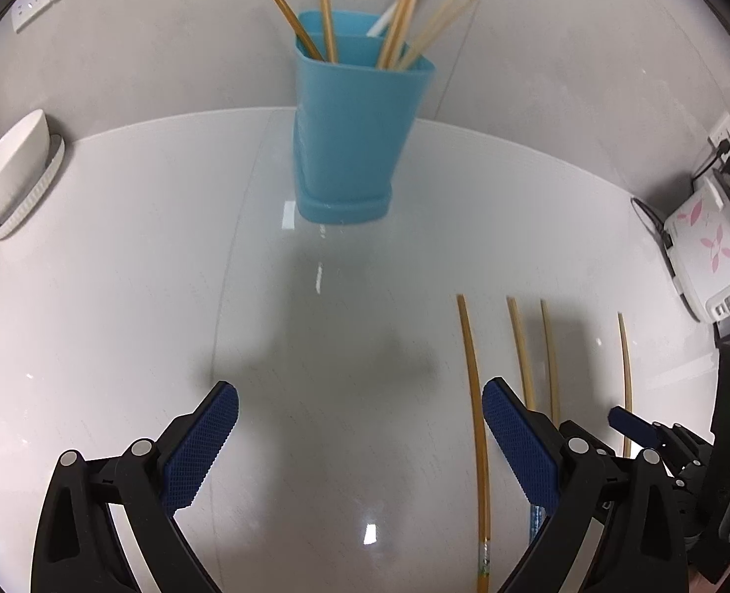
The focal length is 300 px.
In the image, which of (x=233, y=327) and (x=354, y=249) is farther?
(x=354, y=249)

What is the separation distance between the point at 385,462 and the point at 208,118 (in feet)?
1.250

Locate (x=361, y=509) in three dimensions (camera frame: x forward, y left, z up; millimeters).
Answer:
(154, 2, -131)

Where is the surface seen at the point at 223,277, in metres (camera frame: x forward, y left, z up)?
(0.202, 0.102, 0.014)

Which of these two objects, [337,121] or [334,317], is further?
[334,317]

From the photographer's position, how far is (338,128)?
0.158 meters

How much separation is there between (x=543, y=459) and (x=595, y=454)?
16mm

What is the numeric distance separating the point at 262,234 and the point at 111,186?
19.6cm

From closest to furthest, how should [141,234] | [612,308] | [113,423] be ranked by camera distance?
[113,423] → [141,234] → [612,308]

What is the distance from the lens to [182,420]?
7.6 centimetres

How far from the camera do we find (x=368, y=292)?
0.217m

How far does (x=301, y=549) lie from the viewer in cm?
13.6

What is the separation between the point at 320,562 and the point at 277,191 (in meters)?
0.281

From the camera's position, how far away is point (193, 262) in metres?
0.203

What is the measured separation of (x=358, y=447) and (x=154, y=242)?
22.0 cm

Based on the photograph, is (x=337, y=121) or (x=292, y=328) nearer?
(x=337, y=121)

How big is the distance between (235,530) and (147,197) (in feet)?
0.923

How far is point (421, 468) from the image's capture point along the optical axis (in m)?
0.171

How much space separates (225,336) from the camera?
7.30 inches

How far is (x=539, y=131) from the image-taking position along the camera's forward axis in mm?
322

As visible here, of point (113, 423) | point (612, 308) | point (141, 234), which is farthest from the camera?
point (612, 308)

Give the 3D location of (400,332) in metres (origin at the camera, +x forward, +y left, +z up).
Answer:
(0.208, -0.024, -0.025)

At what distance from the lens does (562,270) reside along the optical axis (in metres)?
0.266
